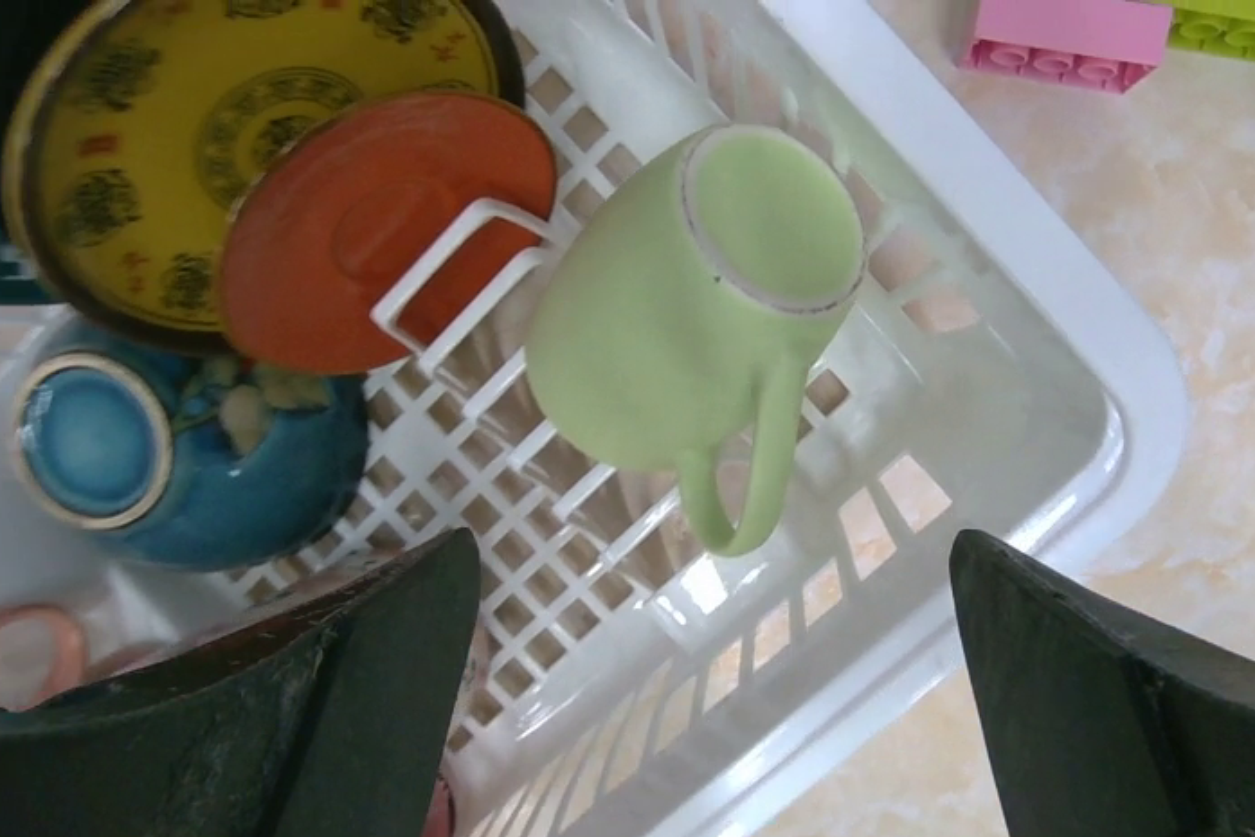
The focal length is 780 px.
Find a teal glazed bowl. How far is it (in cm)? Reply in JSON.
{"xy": [188, 454], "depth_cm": 26.4}
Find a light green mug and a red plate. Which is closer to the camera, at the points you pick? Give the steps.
Light green mug: pixel (695, 301), depth ≈ 19.3 cm
Red plate: pixel (357, 198), depth ≈ 23.3 cm
Comparison: 19.3 < 23.3
Closer to the camera: light green mug
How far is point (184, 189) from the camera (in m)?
0.23
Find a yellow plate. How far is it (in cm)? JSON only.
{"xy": [182, 85], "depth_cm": 20.1}
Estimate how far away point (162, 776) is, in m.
0.06
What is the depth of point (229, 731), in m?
0.07
